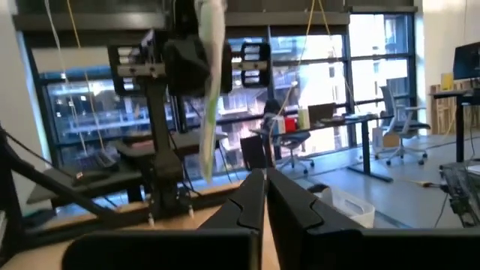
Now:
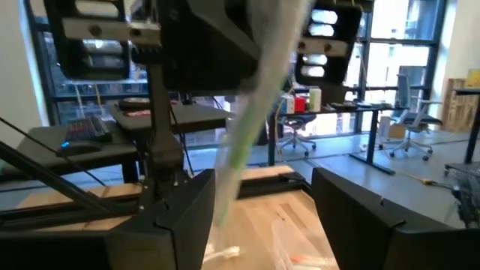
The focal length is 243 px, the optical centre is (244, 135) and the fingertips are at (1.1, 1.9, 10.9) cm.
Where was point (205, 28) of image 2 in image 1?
[187, 64]
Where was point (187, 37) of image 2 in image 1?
[177, 68]
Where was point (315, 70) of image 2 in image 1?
[253, 80]
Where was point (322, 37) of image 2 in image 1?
[253, 60]
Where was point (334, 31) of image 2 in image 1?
[260, 56]
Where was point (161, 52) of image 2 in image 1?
[165, 78]
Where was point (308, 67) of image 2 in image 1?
[249, 78]
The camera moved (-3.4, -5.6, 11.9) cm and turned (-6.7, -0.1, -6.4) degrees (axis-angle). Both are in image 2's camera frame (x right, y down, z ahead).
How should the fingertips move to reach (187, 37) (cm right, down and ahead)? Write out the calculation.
Match in image 1: (177, 68)
Lens distortion: small
Without the rotation = (177, 68) rotated by (6.7, 0.1, 6.4) degrees = (184, 29)
Parallax in y = 29 - 37 = -8 px, too small to triangulate
Depth by eye: about 13.0 cm
Right of the camera = (x - centre x) * depth / focal length = (187 - 244) * 13.0 / 243 = -3.0 cm
Down from the camera = (y - centre y) * depth / focal length = (37 - 135) * 13.0 / 243 = -5.2 cm
From the fingertips = (right, down, depth) - fingertips = (-3.0, -5.2, 13.0) - (1.1, 1.9, 10.9) = (-4.1, -7.1, 2.1) cm
Between the fingers? no
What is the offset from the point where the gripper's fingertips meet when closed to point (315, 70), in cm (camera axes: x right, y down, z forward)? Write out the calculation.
Match in image 1: (253, 80)
Lens distortion: small
Without the rotation = (253, 80) rotated by (6.7, 0.1, 6.4) degrees = (262, 51)
Parallax in x = 262 - 315 = -53 px
Pixels from centre = 262 - 244 = 18 px
Depth = (focal length * move right - pixels from centre * move ahead) / parallax = (243 * (-3.4) - 18 * 11.9) / (-53) = (-826.2 - 214.2) / (-53) = -1040.4 / (-53) = 19.6 cm
Right of the camera = (x - centre x) * depth / focal length = (315 - 244) * 19.6 / 243 = 5.7 cm
Down from the camera = (y - centre y) * depth / focal length = (70 - 135) * 19.6 / 243 = -5.2 cm
From the fingertips = (right, down, depth) - fingertips = (5.7, -5.2, 19.6) - (1.1, 1.9, 10.9) = (4.6, -7.1, 8.7) cm
Between the fingers? no
